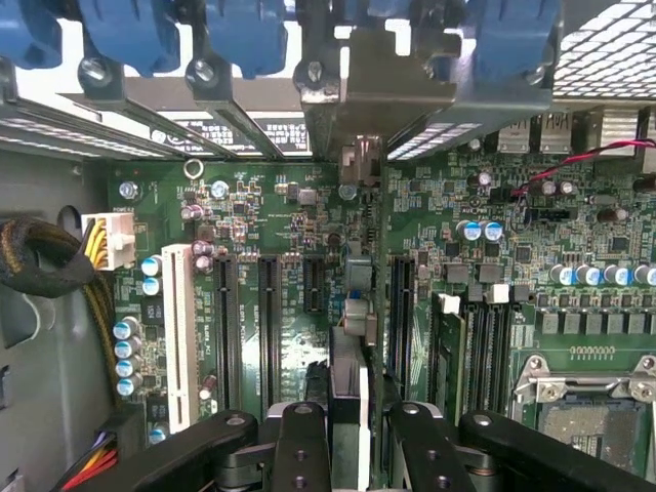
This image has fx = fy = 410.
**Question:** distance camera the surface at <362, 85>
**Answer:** Maybe 7.3 centimeters.

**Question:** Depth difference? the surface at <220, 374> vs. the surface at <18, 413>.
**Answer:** Depth difference is 4.9 centimeters.

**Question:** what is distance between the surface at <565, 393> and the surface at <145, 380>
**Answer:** It's about 20.3 centimeters.

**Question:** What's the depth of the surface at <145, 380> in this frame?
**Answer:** The camera is 19.2 centimeters from the surface at <145, 380>.

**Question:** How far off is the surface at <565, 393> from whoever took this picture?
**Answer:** Close to 19.5 centimeters.

